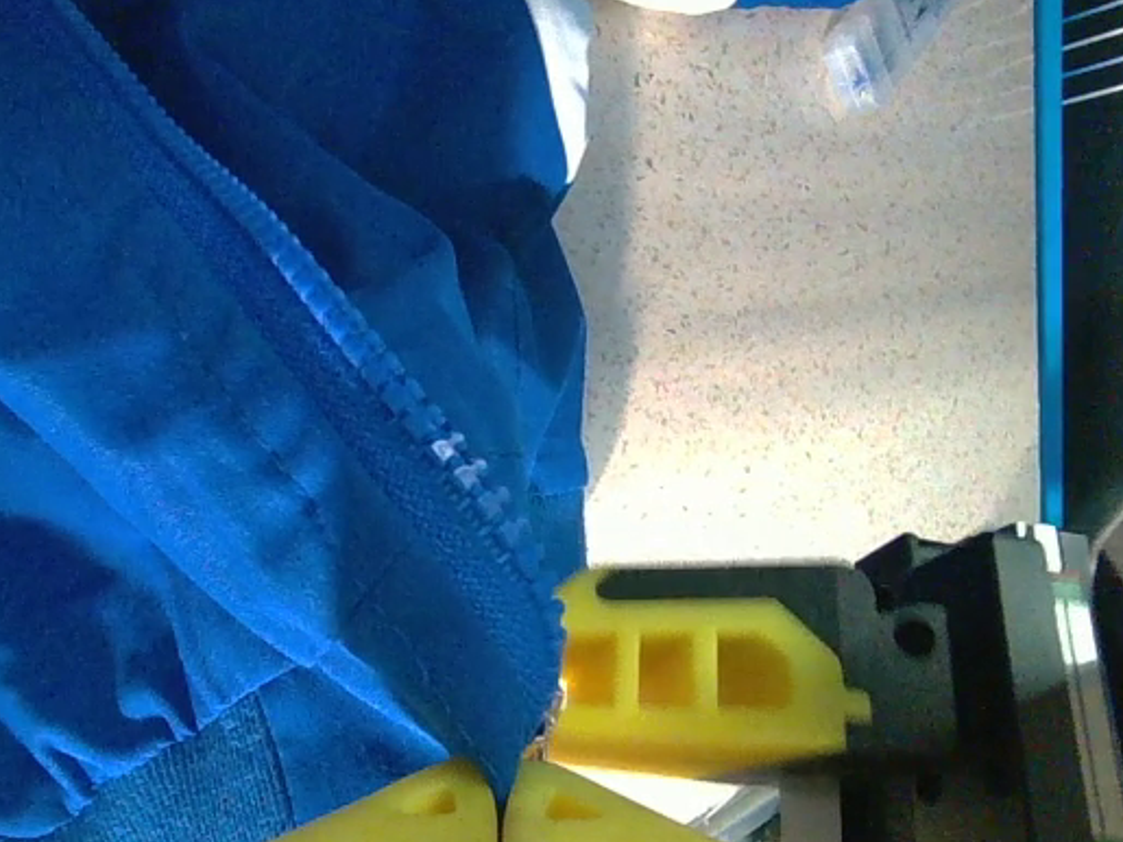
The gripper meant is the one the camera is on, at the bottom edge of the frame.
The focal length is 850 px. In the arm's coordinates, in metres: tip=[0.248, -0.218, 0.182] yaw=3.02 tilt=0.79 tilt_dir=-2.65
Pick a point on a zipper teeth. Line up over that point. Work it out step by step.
Zipper teeth: pixel (441, 446)
Going straight down, the gripper lands at: (269, 690)
Offset right in the picture ≈ -0.007 m (measured in the arm's xy plane; from this camera angle, the point appears right of the landing spot)
Offset up in the picture ≈ 0.039 m
Picture right, in the arm's axes = (cos(yaw), sin(yaw)) = (cos(3.02), sin(3.02)) = (-0.993, 0.121)
Picture up, in the arm's axes = (-sin(yaw), cos(yaw)) = (-0.121, -0.993)
Move = offset right × picture right + offset up × picture up = -0.007 × (-0.993, 0.121) + 0.039 × (-0.121, -0.993) = (0.002, -0.040) m
Goal = tip + move = (0.248, -0.218) + (0.002, -0.040) = (0.250, -0.258) m
Distance to move = √(0.002² + (-0.040)²) = 0.040 m
Already lined up (within 0.02 m)? 0.040 ≥ 0.02, so no
